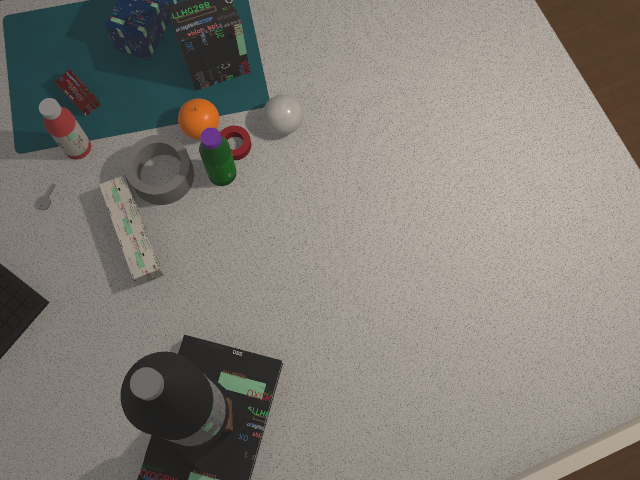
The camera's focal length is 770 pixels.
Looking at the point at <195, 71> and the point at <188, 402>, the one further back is the point at <195, 71>.
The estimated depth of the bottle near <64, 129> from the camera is 120 cm.
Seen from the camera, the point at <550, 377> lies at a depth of 118 cm.
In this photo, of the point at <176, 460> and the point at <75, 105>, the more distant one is the point at <75, 105>.
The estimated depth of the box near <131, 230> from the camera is 122 cm.
